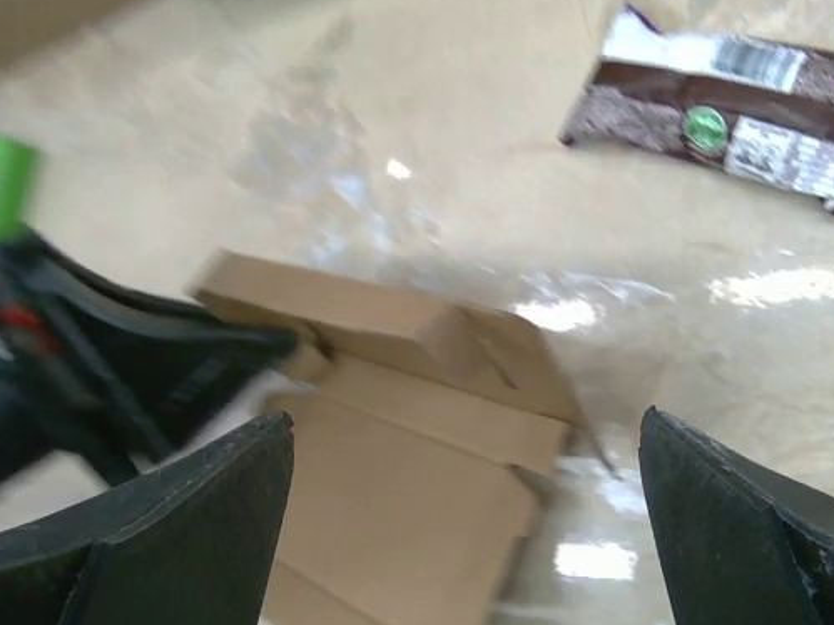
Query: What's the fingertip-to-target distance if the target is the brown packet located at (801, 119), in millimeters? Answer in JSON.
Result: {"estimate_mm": 170}
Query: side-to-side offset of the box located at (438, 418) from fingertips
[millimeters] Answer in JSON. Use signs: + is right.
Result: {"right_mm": -12}
